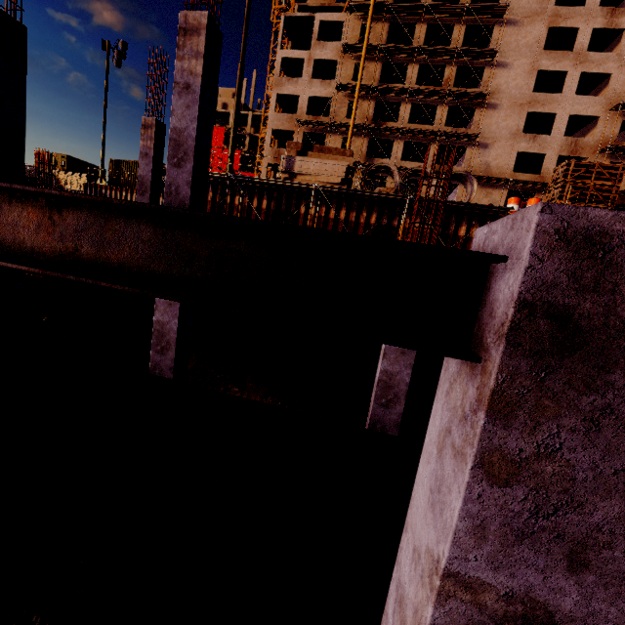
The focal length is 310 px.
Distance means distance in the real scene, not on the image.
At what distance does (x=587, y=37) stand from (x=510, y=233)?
4877cm

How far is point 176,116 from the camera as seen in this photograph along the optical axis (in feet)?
20.5

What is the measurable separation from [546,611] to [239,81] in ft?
66.0

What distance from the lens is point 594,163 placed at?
13.5 meters

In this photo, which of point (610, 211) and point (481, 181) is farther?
point (481, 181)

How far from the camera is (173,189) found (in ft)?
21.2

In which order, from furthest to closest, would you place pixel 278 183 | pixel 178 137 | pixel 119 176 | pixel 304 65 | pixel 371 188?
pixel 304 65 → pixel 371 188 → pixel 119 176 → pixel 278 183 → pixel 178 137

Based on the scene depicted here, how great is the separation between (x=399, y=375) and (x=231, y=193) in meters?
13.7

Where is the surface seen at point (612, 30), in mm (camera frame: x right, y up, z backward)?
(30435, 28554, -31672)

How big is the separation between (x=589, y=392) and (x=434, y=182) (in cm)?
1579

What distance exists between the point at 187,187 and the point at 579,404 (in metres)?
7.02

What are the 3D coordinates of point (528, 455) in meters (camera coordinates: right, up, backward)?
(0.68, -0.45, -0.99)

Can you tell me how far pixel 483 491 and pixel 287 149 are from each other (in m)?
20.7

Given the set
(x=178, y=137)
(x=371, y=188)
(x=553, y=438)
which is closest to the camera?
(x=553, y=438)

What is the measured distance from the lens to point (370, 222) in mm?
14914

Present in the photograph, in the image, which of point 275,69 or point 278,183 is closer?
point 278,183

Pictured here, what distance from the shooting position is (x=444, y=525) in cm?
114

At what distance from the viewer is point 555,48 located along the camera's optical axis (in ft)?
115

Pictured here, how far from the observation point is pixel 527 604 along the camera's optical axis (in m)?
1.05

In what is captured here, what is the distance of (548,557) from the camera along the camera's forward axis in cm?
101

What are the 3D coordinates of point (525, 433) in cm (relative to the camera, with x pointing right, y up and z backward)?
(67, -38, -98)

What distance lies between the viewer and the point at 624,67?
31.0m

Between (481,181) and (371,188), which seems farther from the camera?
(481,181)
